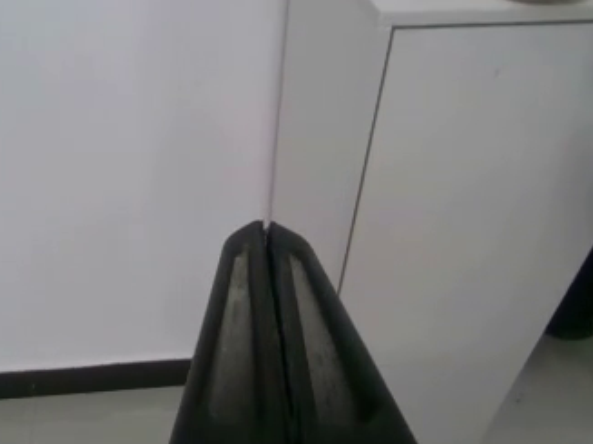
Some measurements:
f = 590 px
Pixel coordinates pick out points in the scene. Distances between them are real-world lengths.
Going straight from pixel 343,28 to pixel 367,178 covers 0.107 metres.
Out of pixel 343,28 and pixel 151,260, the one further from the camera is pixel 151,260.
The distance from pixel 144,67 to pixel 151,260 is 0.269 metres.
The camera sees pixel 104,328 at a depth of 0.847 metres.
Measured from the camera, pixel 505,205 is 0.499 metres away.
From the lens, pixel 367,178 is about 0.439 metres away.
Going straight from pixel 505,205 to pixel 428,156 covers 0.097 metres.
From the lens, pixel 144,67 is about 0.635 metres away.
